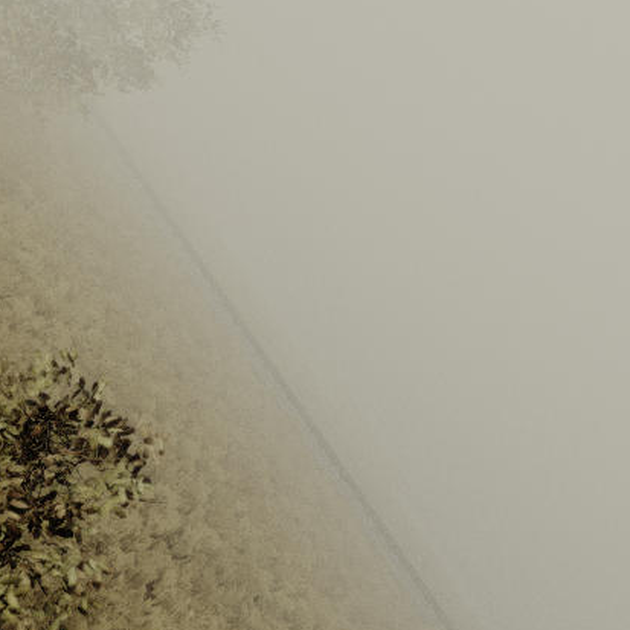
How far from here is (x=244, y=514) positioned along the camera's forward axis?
14199 millimetres

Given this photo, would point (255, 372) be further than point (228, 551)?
Yes

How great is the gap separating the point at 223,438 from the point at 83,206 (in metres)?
9.58

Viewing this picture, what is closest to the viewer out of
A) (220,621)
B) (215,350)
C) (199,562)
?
(220,621)

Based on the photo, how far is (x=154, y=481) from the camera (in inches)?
422

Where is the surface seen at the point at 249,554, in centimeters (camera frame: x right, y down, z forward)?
(-154, 547, 1200)

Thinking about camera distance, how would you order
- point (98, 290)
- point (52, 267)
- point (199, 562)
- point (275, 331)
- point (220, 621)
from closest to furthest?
1. point (220, 621)
2. point (199, 562)
3. point (52, 267)
4. point (98, 290)
5. point (275, 331)

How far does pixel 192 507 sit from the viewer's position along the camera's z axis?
11.9 meters

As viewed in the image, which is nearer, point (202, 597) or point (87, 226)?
point (202, 597)

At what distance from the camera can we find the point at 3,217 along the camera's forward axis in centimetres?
1112

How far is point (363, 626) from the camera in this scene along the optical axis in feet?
56.3

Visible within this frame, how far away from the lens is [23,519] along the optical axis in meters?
4.63

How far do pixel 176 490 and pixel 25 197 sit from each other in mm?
9274

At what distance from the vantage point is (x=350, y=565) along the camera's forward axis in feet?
67.3

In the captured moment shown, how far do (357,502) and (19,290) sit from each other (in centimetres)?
2272

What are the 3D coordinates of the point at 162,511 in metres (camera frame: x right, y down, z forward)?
(-2.99, 3.77, 9.99)

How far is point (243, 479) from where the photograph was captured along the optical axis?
48.0 feet

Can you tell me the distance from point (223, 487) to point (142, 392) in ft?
13.4

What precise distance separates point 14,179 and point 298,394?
81.9ft

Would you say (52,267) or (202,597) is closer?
(202,597)

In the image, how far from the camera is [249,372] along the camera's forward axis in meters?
23.8

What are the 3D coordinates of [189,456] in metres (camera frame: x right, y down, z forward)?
(-3.14, 3.46, 12.63)
